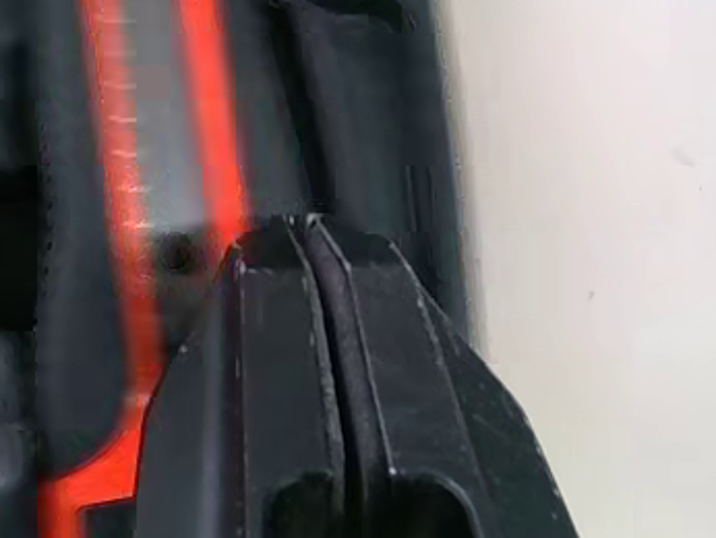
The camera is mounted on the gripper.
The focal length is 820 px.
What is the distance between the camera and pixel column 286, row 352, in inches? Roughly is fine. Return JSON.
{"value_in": 3}

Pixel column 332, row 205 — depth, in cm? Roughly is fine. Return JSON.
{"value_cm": 11}

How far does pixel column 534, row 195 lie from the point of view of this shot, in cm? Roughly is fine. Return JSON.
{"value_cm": 14}

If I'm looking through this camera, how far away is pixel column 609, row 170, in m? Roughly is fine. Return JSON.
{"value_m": 0.14}

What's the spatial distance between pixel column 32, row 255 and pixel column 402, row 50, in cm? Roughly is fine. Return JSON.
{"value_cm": 6}

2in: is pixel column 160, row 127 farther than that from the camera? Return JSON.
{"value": true}

